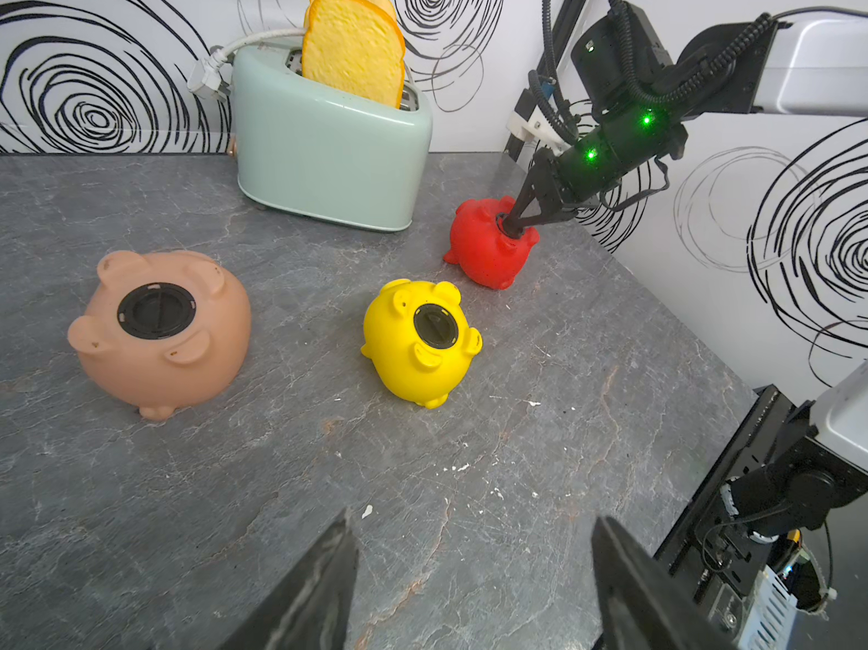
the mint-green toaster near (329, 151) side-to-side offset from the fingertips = Left by 167 mm.
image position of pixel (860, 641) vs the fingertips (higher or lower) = Lower.
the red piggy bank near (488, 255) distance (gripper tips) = 419 mm.
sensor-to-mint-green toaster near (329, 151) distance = 438 mm.
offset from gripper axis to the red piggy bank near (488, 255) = Right by 22 mm and down by 60 mm.
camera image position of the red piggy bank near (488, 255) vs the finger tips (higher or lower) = Higher.
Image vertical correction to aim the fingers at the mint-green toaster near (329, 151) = Up.
